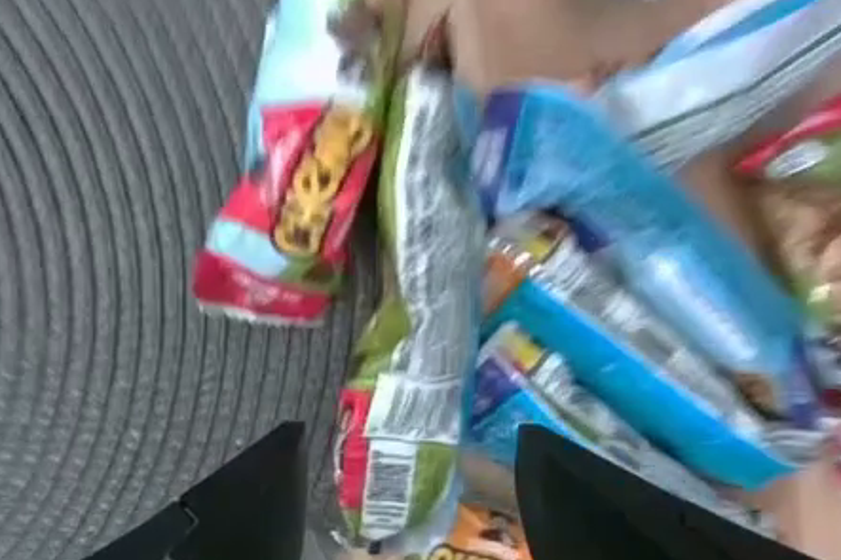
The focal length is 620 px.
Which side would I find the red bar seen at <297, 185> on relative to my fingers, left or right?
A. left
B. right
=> A
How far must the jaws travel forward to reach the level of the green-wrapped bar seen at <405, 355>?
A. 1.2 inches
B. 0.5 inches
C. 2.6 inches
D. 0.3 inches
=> A
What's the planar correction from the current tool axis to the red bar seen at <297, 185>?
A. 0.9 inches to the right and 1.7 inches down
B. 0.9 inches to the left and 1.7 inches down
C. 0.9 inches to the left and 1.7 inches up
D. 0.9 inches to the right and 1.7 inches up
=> C
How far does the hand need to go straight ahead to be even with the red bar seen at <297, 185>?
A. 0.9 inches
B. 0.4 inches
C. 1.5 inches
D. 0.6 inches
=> C
